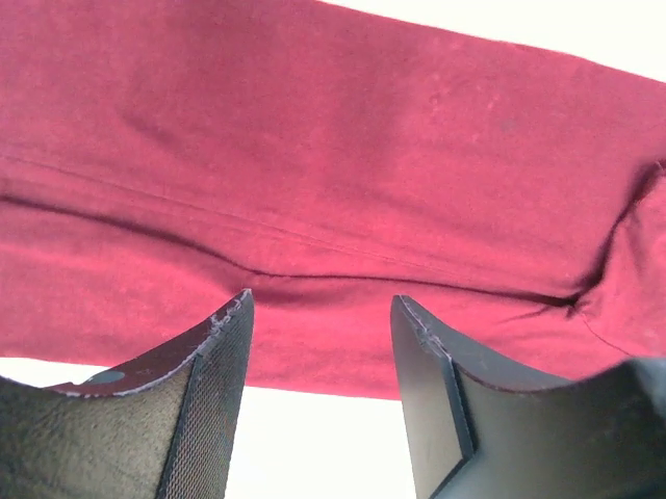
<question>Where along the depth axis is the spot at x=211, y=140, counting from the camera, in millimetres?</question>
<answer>207 mm.</answer>
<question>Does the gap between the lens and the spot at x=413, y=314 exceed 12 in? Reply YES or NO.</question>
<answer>NO.</answer>
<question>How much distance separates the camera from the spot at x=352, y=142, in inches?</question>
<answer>8.5 in.</answer>
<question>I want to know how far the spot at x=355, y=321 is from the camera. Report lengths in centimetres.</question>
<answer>26.6 cm.</answer>
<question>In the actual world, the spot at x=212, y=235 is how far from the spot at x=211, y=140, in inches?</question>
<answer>2.1 in.</answer>
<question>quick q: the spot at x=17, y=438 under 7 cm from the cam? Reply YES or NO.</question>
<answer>YES.</answer>
